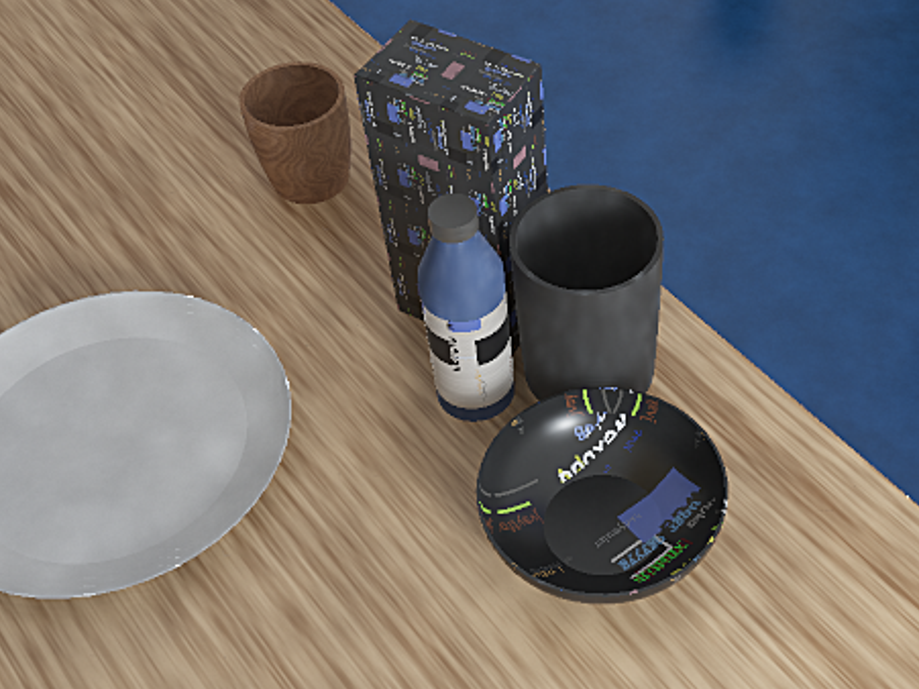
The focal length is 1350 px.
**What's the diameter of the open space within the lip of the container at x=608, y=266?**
4 inches

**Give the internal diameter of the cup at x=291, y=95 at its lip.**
3 inches

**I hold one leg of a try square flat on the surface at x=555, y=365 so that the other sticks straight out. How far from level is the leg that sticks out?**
2 deg

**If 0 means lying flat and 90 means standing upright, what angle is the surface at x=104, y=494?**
0 deg

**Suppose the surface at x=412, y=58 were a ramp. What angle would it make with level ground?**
0 deg

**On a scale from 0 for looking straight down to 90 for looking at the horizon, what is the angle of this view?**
41 deg

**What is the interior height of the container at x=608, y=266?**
5 inches

